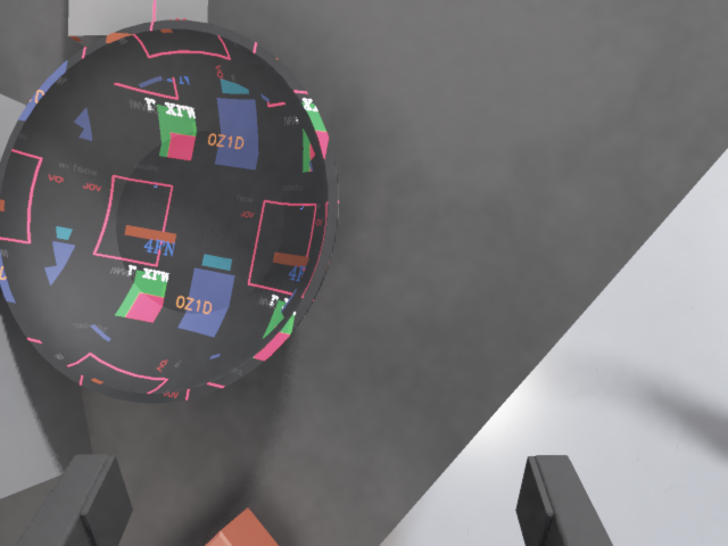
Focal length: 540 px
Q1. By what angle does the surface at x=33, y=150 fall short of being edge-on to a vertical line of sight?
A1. 24 degrees

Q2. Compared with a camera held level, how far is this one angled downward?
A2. 77 degrees

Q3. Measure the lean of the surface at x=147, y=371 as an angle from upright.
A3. 36 degrees

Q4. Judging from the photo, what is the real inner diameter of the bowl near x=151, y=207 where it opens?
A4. 11 centimetres

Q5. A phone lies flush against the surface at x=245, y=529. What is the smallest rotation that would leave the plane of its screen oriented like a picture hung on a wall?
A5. 0 degrees

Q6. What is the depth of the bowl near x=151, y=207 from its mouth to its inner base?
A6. 3 centimetres

